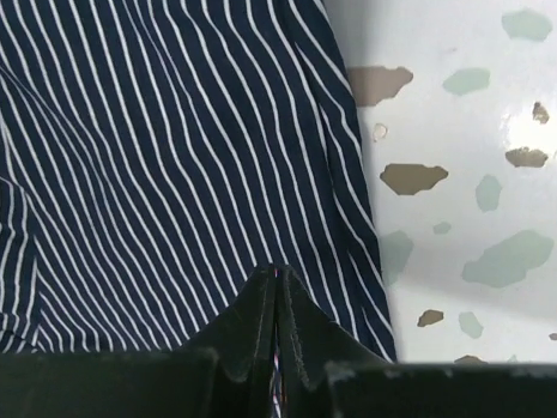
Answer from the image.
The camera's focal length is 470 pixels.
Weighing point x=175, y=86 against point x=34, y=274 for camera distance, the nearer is point x=175, y=86.
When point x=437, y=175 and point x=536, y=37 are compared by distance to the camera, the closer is point x=536, y=37.
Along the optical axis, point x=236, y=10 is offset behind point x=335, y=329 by 4.3 cm.
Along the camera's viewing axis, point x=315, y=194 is 15.3 cm out.
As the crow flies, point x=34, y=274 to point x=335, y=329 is 17.1 cm.
